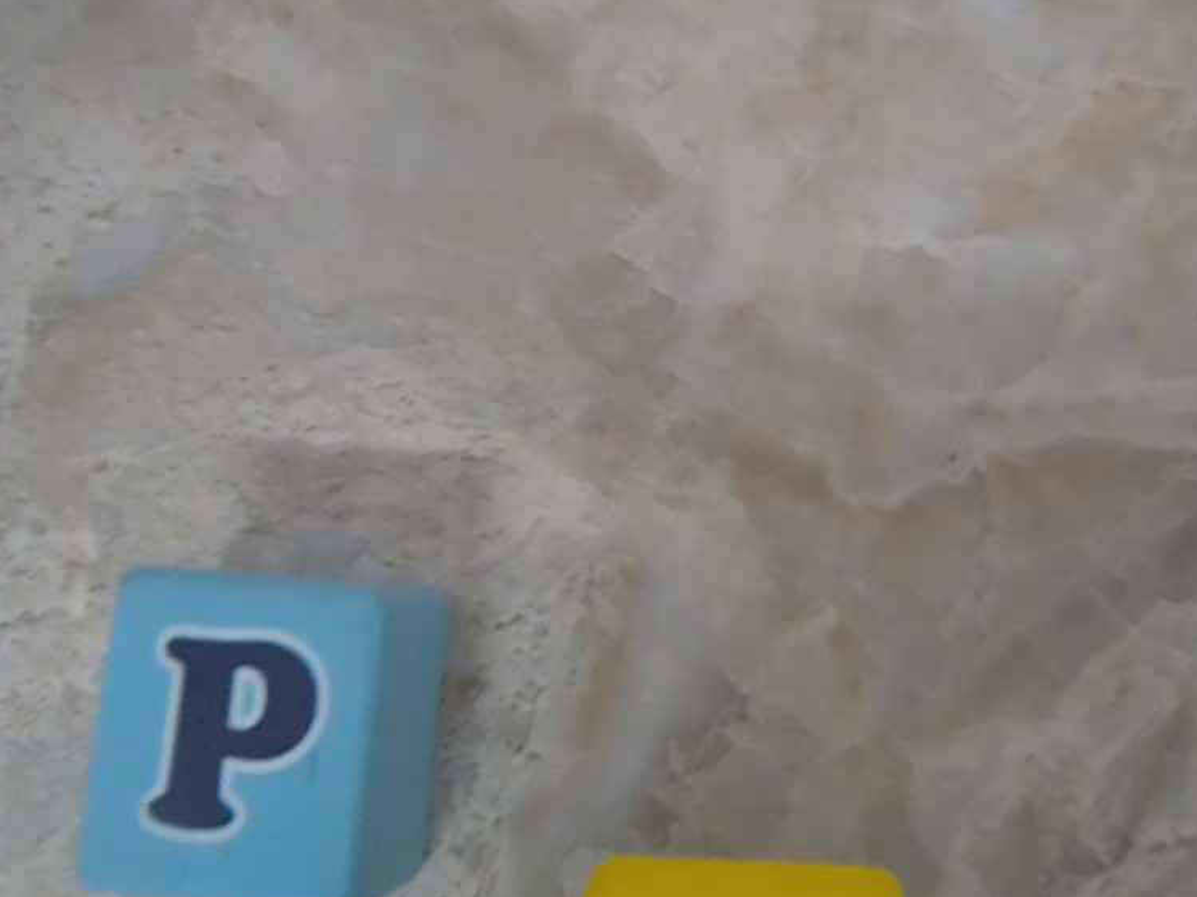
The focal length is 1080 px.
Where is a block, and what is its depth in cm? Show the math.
Position in the image: (262, 764)
Endpoints: (98, 728), (433, 758)
Size in the image = √((433 - 98)² + (758 - 728)²) = 336 px
Actual size ≈ 3.3 cm
Depth = focal length · actual size / size in the image = 1080 · 3.3 / 336 = 10.6 cm
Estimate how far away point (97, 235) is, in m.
0.140
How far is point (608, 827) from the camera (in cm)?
12.1
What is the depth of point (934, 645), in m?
0.120
